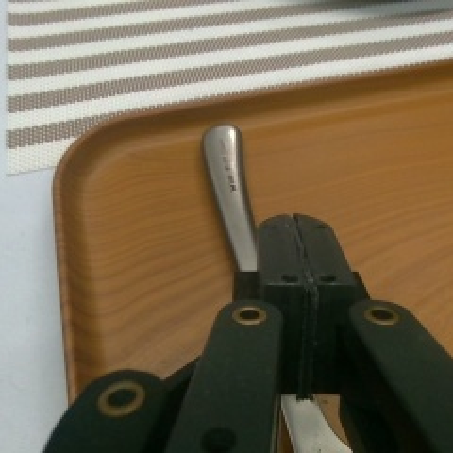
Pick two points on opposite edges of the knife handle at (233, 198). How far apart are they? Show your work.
Real span ≈ 1.1 cm
Edge pixels: (217, 201), (246, 196)
Span in pixels = √((246 - 217)² + (201 - 196)²) = 29 px
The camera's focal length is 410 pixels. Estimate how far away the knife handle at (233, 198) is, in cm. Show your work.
Distance from the camera = focal length × real span / span in pixels = 410 × 1.1 / 29 = 15.6 cm
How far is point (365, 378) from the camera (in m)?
0.063
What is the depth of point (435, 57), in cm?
22.9
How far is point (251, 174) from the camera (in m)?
0.172
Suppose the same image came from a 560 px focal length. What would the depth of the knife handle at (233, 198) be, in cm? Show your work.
Distance from the camera = focal length × real span / span in pixels = 560 × 1.1 / 29 = 21.2 cm
